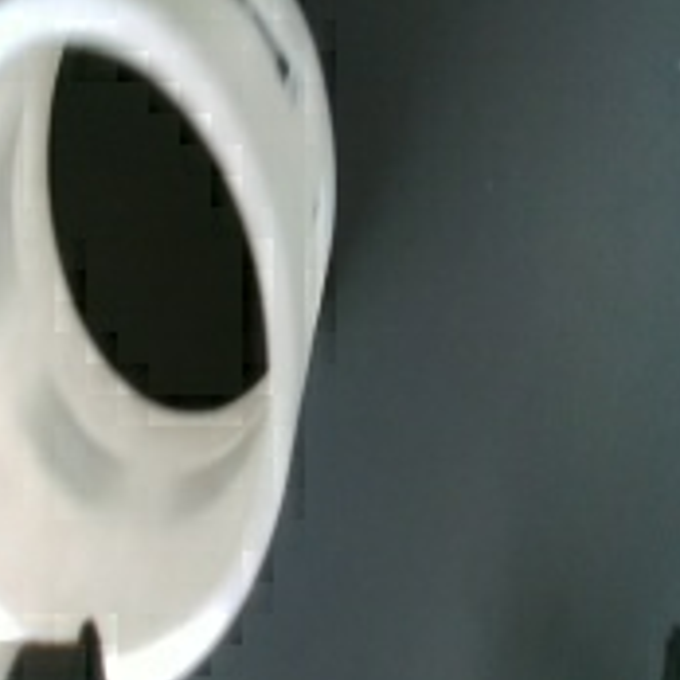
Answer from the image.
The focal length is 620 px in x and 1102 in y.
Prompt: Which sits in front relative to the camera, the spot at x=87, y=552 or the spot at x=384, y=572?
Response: spot at x=87, y=552

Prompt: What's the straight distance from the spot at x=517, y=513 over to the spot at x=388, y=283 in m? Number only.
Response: 0.066

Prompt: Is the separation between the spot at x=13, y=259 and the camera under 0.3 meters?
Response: yes

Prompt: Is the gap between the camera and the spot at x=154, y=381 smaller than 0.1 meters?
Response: no

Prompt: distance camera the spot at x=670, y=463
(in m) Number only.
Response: 0.215

